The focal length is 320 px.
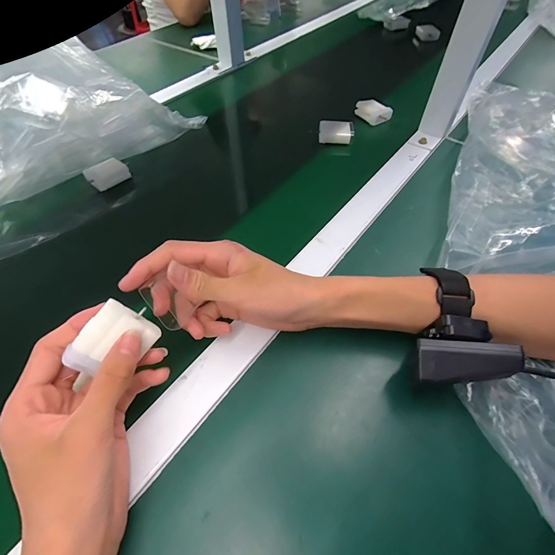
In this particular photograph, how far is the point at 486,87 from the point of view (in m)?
0.561

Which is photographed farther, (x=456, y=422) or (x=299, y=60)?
(x=299, y=60)

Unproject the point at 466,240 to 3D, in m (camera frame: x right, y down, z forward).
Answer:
(0.201, -0.040, 0.337)

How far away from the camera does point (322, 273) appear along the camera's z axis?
348 mm

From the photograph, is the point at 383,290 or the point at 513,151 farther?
the point at 513,151

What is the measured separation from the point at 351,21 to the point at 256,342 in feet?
3.793

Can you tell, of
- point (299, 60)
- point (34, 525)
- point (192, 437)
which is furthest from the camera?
point (299, 60)

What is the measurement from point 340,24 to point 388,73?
32.1cm

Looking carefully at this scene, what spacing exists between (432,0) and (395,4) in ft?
1.371

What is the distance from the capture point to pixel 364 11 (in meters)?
0.999

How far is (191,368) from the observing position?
277mm

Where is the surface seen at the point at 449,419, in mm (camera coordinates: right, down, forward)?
(144, 119, 266)

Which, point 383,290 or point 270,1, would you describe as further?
point 270,1

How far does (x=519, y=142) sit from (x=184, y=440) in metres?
0.576

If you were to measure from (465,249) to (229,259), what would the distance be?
9.51 inches

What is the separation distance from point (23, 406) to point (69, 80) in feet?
1.526

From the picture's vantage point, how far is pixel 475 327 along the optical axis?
232mm

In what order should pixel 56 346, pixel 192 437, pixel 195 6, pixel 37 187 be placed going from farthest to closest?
pixel 195 6 > pixel 37 187 > pixel 192 437 > pixel 56 346

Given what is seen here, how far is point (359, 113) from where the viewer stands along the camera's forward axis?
1.753 ft

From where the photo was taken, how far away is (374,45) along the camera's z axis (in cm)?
84.7

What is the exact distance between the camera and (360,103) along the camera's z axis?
0.531m

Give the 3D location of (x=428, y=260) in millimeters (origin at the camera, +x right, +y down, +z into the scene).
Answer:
(166, -19, 348)

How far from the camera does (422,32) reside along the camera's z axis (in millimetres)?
757
